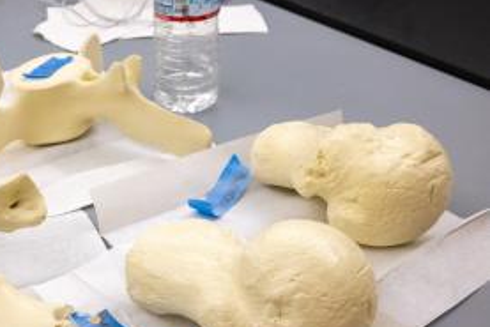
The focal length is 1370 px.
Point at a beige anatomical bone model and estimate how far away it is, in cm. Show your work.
Location: (259, 288)
Edge pixels: (126, 266), (374, 308)
Apparent span = √((374 − 126)² + (308 − 266)²) = 252 px
Physical span ≈ 17.7 cm
Distance = focal length × physical span / apparent span = 1370 × 17.7 / 252 = 96.2 cm
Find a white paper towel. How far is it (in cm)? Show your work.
Location: (245, 218)
Edge pixels: (92, 190), (453, 225)
Apparent span = √((453 − 92)² + (225 − 190)²) = 363 px
Physical span ≈ 29.9 cm
Distance = focal length × physical span / apparent span = 1370 × 29.9 / 363 = 112.8 cm
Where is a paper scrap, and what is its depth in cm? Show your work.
Location: (137, 23)
Edge pixels: (34, 29), (257, 9)
Apparent span = √((257 − 34)² + (29 − 9)²) = 224 px
Physical span ≈ 23.9 cm
Distance = focal length × physical span / apparent span = 1370 × 23.9 / 224 = 146.2 cm
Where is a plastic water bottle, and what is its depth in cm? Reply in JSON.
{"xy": [186, 15], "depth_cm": 125.2}
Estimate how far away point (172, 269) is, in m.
1.013
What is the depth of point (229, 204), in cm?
112.7
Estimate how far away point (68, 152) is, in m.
1.230
